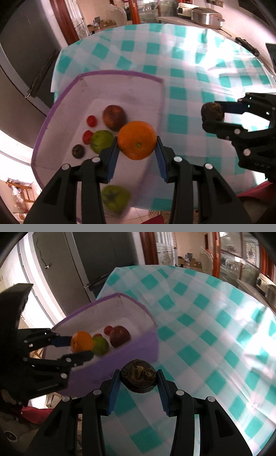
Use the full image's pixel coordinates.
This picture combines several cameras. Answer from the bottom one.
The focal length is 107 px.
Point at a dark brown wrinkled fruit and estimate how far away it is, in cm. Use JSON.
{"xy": [139, 377], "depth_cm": 10.6}
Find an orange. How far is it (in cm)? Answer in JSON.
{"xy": [81, 342], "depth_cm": 14.4}
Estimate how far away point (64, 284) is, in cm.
57.0
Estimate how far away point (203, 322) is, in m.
0.339
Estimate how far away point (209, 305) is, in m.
0.320
